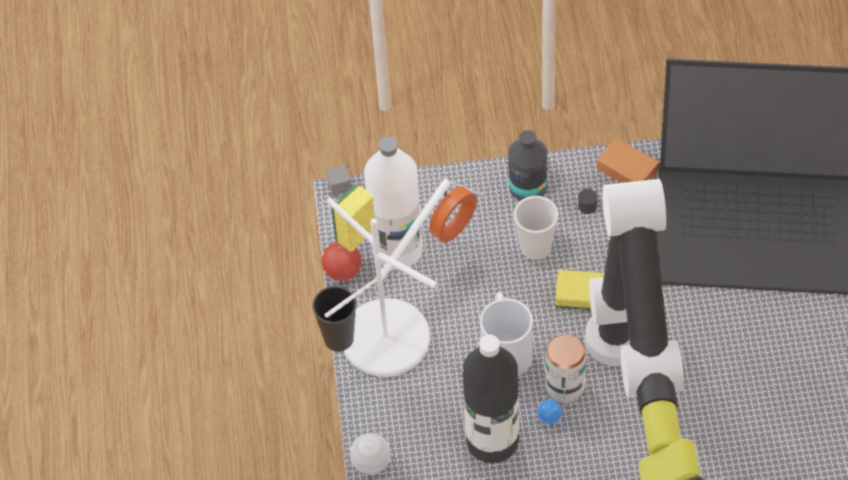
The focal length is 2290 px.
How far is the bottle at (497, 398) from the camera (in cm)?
364.7
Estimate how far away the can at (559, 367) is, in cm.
373.6
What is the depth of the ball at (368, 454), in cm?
372.1
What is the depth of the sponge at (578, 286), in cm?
413.5
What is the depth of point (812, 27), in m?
5.423
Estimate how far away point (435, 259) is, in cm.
400.9
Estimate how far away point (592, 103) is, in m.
5.325
